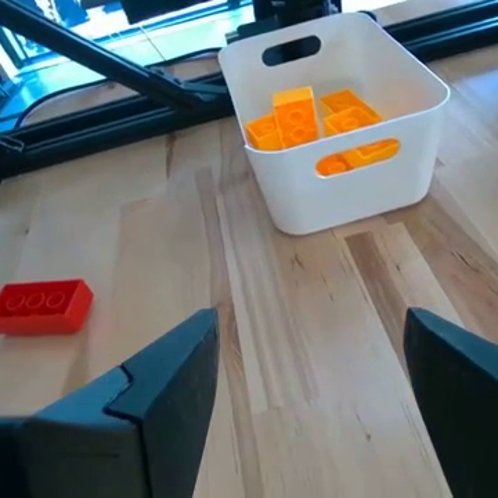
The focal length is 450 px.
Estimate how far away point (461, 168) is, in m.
0.35
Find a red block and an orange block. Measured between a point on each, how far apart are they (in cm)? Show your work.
Red block: at (39, 309), depth: about 30.7 cm
Orange block: at (291, 101), depth: about 34.7 cm
Difference in the image plane: about 23.4 cm
Depth difference = 34.7 - 30.7 = 4.0 cm
Total distance = sqrt(difference in the image plane^2 + depth difference^2) = sqrt(23.4^2 + 4.0^2) = 23.7 cm
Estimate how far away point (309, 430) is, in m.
0.23
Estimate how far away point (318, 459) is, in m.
0.22
